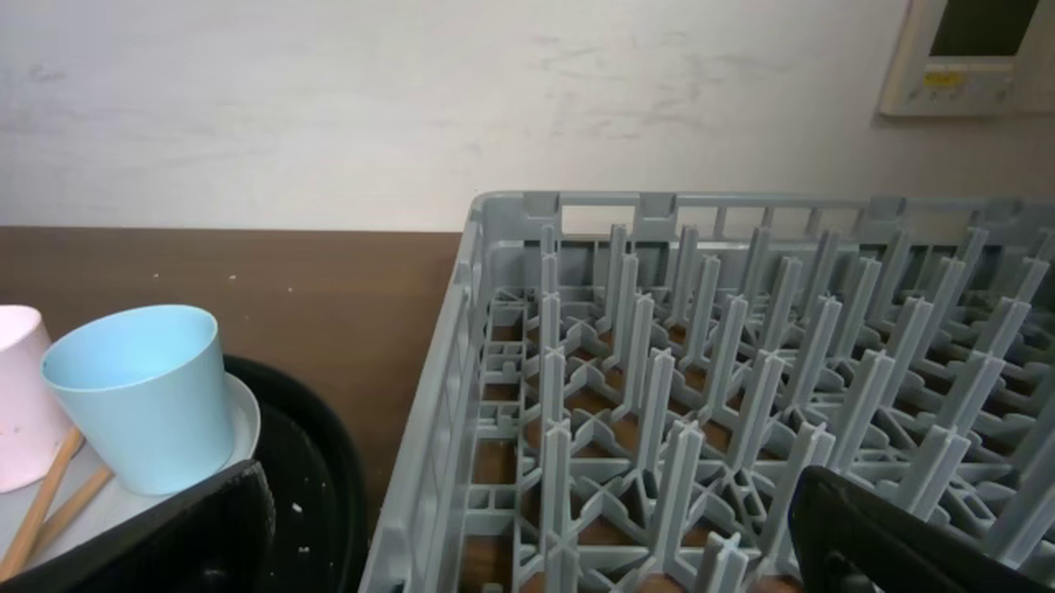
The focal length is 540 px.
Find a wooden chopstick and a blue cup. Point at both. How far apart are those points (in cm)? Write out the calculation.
Wooden chopstick: at (42, 504), depth: about 25.1 cm
Blue cup: at (152, 425), depth: about 26.2 cm
Difference in the image plane: about 5.7 cm
Depth difference = 26.2 - 25.1 = 1.1 cm
Distance = sqrt(difference in the image plane^2 + depth difference^2) = sqrt(5.7^2 + 1.1^2) = 5.8 cm
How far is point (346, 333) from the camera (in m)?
0.449
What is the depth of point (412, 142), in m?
0.586
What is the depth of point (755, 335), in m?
0.423
